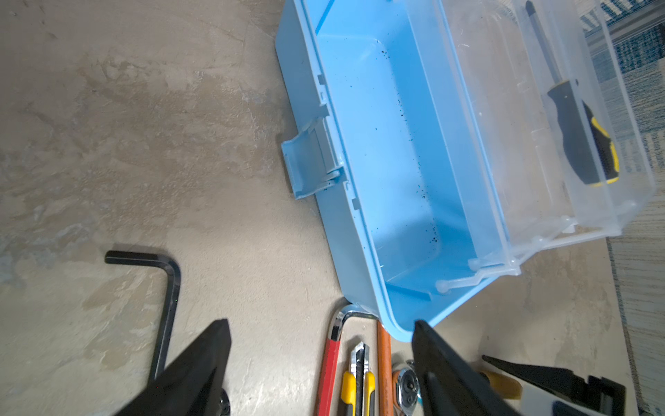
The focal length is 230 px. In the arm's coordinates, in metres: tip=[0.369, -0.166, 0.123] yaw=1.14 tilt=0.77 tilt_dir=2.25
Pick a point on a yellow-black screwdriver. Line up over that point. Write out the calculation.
Yellow-black screwdriver: at (578, 150)
Where the gripper would land: (264, 294)
Error right in the picture ≈ 0.224 m
Error up in the picture ≈ 0.105 m
Picture right, in the arm's axes = (cos(yaw), sin(yaw)) = (cos(1.14), sin(1.14)) = (0.418, 0.909)
Picture up, in the arm's axes = (-sin(yaw), cos(yaw)) = (-0.909, 0.418)
Move = error right × picture right + error up × picture up = 0.224 × (0.418, 0.909) + 0.105 × (-0.909, 0.418) = (-0.002, 0.248) m
Goal = tip + move = (0.369, -0.166) + (-0.002, 0.248) = (0.367, 0.082) m
Distance to move = √((-0.002)² + 0.248²) = 0.248 m
Lined up before moving (within 0.02 m)? 0.248 ≥ 0.02, so no
